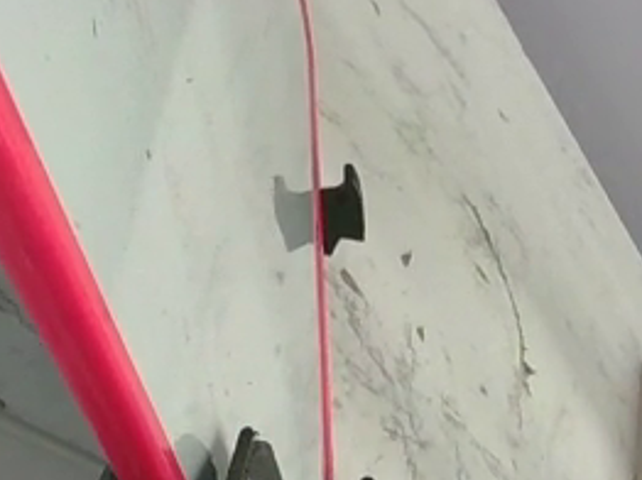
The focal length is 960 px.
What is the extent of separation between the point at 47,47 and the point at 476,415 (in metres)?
0.371

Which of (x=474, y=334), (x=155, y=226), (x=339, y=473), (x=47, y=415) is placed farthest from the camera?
(x=474, y=334)

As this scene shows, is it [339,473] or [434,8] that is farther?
[434,8]

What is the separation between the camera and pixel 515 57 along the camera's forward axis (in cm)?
75.6

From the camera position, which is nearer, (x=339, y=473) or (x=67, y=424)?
(x=67, y=424)

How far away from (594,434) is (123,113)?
46.1 cm

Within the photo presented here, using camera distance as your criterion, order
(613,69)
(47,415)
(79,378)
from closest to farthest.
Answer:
(79,378) → (47,415) → (613,69)

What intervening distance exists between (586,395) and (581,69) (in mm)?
339

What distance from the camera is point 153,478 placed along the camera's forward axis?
4.43 inches

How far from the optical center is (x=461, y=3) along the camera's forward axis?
71.8 cm

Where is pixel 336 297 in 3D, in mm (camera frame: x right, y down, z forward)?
(6, 25, 406)

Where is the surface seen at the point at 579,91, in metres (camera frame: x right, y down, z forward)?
(0.204, -0.116, 0.813)

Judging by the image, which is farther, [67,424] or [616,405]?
[616,405]

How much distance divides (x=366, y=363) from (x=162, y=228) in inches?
10.43

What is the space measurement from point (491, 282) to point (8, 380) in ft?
1.071

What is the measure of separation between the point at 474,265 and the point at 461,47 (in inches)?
8.06

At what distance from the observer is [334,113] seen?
19.12 inches

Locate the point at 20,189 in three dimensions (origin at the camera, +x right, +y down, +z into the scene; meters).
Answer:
(-0.028, -0.005, 0.089)

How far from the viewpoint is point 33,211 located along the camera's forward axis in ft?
0.299

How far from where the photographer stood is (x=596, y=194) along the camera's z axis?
2.457ft

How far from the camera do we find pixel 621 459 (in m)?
0.555

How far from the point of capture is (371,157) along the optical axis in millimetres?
492

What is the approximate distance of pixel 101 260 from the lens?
10.9cm
